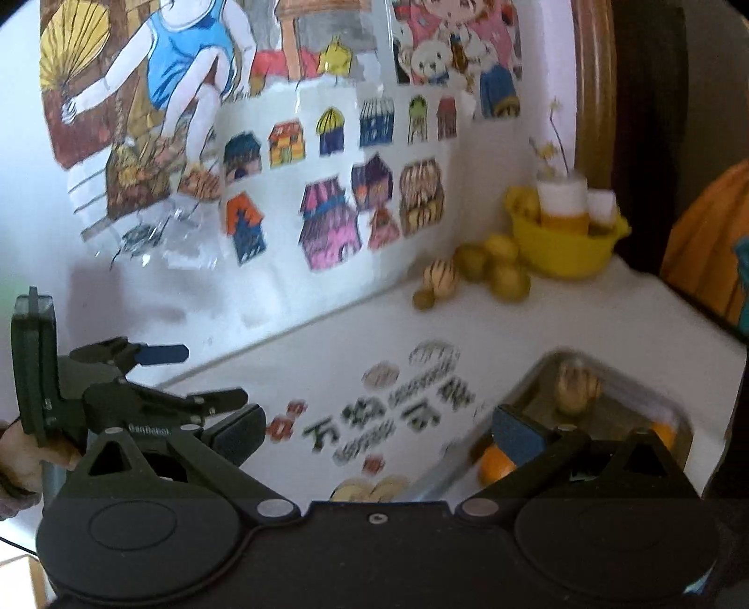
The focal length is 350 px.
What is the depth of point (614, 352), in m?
0.37
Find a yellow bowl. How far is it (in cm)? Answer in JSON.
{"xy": [557, 254], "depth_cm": 45.9}
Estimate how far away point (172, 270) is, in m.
0.34
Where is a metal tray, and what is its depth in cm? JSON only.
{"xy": [625, 406], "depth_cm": 30.3}
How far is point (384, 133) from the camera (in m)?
0.39
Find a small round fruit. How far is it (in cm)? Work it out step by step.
Pixel: (472, 258)
Endpoints: (466, 280), (474, 243)
Apparent size = sqrt((474 - 466)**2 + (280 - 243)**2) = 38 px
Actual size ~ 5.7 cm
Depth = focal length * actual size / apparent size = 350 * 5.7 / 38 = 52.5 cm
